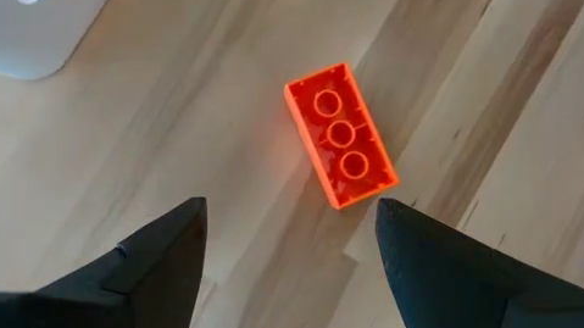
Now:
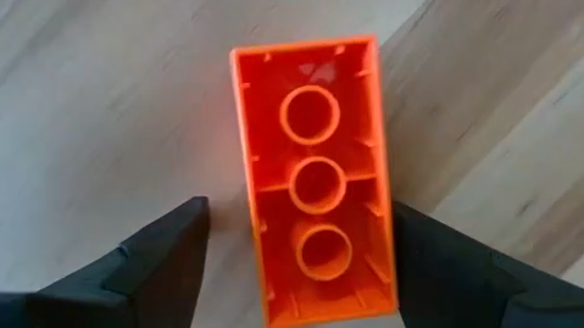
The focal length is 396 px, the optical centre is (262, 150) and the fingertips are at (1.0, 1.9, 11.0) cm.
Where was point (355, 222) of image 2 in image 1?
[364, 150]
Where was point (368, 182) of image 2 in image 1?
[365, 129]
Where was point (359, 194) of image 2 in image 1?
[363, 136]
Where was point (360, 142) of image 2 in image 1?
[355, 109]
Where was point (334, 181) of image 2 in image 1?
[349, 131]
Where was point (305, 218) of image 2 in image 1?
[339, 151]
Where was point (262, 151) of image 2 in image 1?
[311, 125]
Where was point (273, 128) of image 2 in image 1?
[313, 114]
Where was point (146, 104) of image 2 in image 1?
[246, 122]
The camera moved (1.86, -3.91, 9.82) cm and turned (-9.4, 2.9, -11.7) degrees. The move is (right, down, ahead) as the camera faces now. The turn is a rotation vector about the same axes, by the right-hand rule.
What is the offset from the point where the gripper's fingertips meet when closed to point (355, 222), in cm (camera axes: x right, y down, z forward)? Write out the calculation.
Match in image 1: (364, 150)
Lens distortion: small
Without the rotation = (364, 150) rotated by (9.4, -2.9, 11.7) degrees = (348, 104)
Disparity in y = 104 − 222 = -118 px
Pixels from centre = 104 − 150 = -46 px
Depth = (focal length × move down − pixels from centre × move ahead) ÷ disparity = (396 × (-3.91) − (-46) × 9.82) ÷ (-118) = (-1548.36 − (-451.72)) ÷ (-118) = -1096.64 ÷ (-118) = 9.3 cm
Right of the camera = (x − centre x) × depth ÷ focal length = (355 − 262) × 9.3 ÷ 396 = 2.2 cm
Down from the camera = (y − centre y) × depth ÷ focal length = (222 − 150) × 9.3 ÷ 396 = 1.7 cm
From the fingertips = (right, down, depth) − fingertips = (2.2, 1.7, 9.3) − (1.0, 1.9, 11.0) = (1.2, -0.2, -1.7) cm
Between the fingers? yes
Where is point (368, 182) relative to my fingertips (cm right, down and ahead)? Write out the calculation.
Match in image 1: (365, 129)
Lens distortion: small
Without the rotation = (365, 129) rotated by (9.4, -2.9, 11.7) degrees = (354, 83)
Disparity in y = 83 − 182 = -99 px
Pixels from centre = 83 − 150 = -67 px
Depth = (focal length × move down − pixels from centre × move ahead) ÷ disparity = (396 × (-3.91) − (-67) × 9.82) ÷ (-99) = (-1548.36 − (-657.94)) ÷ (-99) = -890.42 ÷ (-99) = 9.0 cm
Right of the camera = (x − centre x) × depth ÷ focal length = (368 − 262) × 9.0 ÷ 396 = 2.4 cm
Down from the camera = (y − centre y) × depth ÷ focal length = (182 − 150) × 9.0 ÷ 396 = 0.7 cm
From the fingertips = (right, down, depth) − fingertips = (2.4, 0.7, 9.0) − (1.0, 1.9, 11.0) = (1.4, -1.2, -2.0) cm
Between the fingers? maybe
